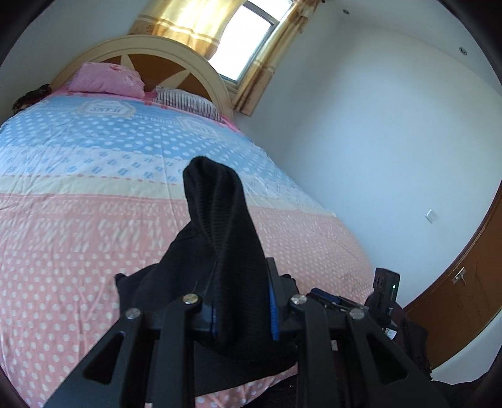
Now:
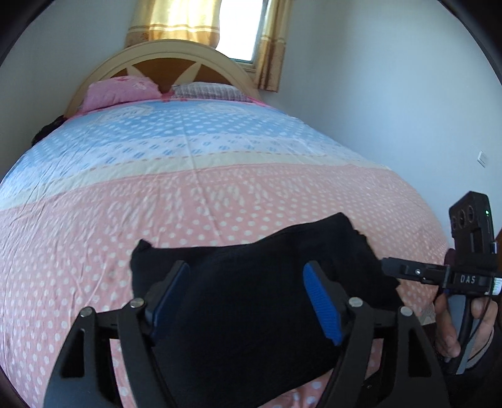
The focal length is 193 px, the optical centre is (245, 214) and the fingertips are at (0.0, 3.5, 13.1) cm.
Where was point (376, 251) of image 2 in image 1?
[301, 290]
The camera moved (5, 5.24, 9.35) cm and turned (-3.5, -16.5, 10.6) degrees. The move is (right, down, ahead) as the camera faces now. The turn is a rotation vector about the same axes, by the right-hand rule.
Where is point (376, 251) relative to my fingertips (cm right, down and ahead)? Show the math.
Same point in image 1: (301, 290)
Lens distortion: too large to triangulate
Depth by eye ≈ 26.1 cm
Right of the camera ≈ 21.6 cm
Down from the camera ≈ 6.2 cm
Offset = (right, down, depth) - fingertips = (21.6, 6.2, 26.1) - (0.0, 3.5, 13.1) = (21.6, 2.7, 13.0) cm
If I closed now, would that point be between the fingertips? no
